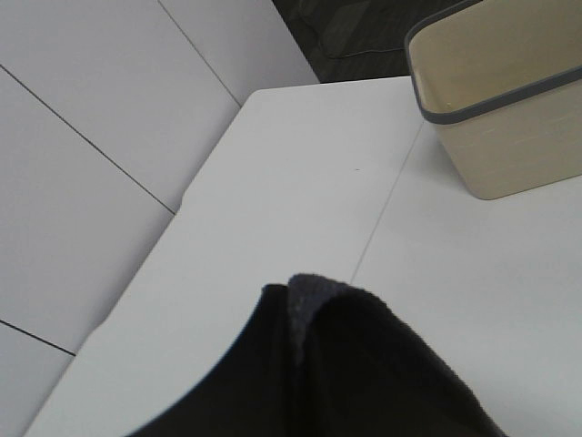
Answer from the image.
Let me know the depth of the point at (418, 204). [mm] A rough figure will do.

782 mm

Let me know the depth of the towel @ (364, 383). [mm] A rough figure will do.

73 mm

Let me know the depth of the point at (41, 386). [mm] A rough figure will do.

984 mm

